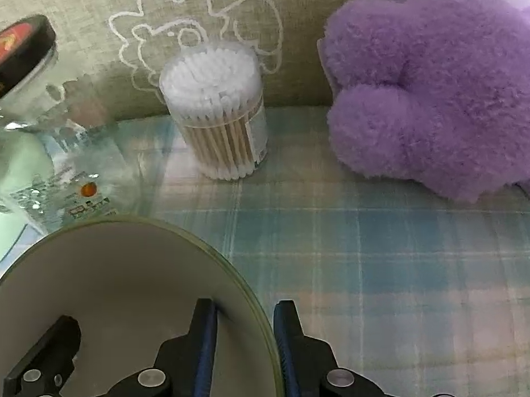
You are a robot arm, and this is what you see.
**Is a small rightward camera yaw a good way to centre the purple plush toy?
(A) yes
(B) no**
(A) yes

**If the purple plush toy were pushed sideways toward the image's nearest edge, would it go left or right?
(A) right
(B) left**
(A) right

